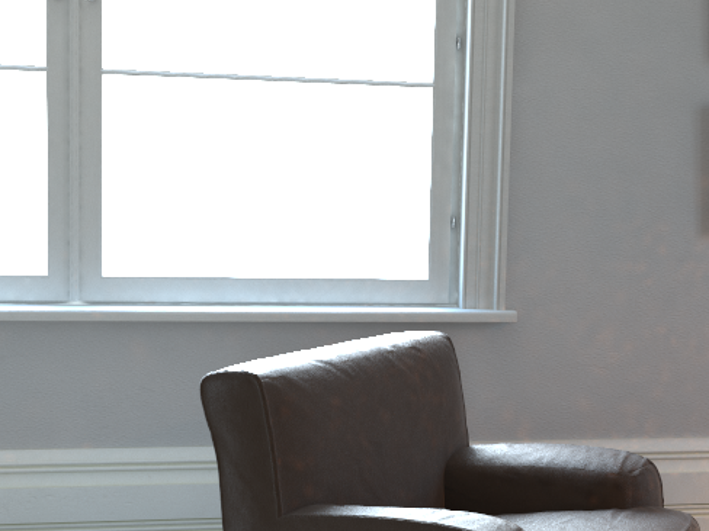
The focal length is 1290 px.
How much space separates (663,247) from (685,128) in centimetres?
38

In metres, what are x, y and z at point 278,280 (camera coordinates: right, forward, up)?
(-0.23, 3.94, -0.05)

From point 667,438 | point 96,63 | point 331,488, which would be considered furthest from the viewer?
point 667,438

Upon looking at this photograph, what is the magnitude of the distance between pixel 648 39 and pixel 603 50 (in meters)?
0.15

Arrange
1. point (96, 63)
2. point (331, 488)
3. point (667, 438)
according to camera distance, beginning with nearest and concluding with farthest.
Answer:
point (331, 488) < point (96, 63) < point (667, 438)

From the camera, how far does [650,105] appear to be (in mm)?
3980

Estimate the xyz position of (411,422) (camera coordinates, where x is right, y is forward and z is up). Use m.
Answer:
(0.14, 3.07, -0.38)

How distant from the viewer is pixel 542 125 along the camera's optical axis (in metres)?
3.95

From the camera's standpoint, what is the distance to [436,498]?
3139mm

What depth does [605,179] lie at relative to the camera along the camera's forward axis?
3.98m

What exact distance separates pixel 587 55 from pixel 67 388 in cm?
185

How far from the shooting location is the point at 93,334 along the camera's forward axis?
386cm

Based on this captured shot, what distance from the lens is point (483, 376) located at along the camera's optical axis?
13.1ft

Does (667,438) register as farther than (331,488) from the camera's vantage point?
Yes

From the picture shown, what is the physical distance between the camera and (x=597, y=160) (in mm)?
3977

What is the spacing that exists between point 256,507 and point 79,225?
1.43 m

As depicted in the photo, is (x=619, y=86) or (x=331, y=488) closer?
(x=331, y=488)

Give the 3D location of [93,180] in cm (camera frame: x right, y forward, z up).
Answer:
(-75, 385, 25)

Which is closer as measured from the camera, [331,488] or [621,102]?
[331,488]

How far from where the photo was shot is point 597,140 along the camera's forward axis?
13.0 feet

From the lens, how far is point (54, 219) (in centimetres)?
385

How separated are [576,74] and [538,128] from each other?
0.67 ft

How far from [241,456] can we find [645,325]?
177 centimetres
